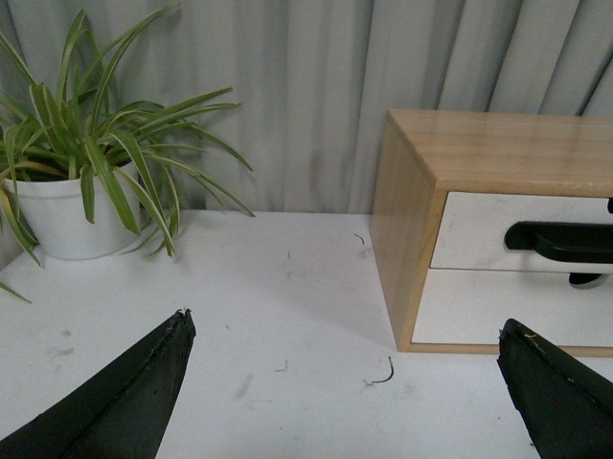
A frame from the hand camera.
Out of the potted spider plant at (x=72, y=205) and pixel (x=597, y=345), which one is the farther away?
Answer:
potted spider plant at (x=72, y=205)
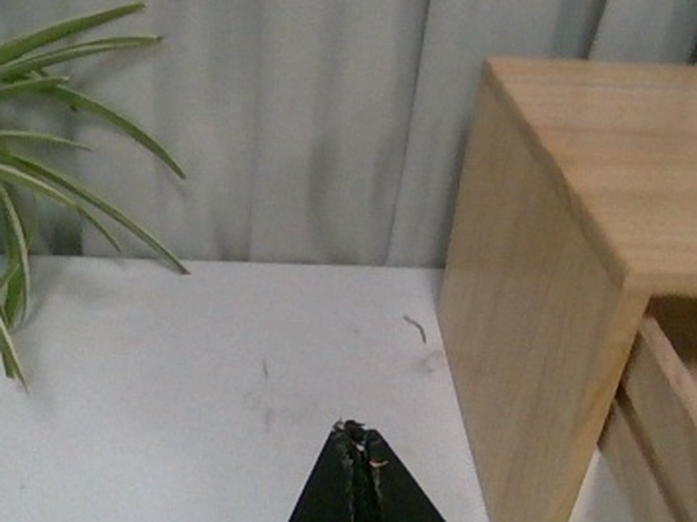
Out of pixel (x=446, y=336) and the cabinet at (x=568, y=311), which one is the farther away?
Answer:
pixel (x=446, y=336)
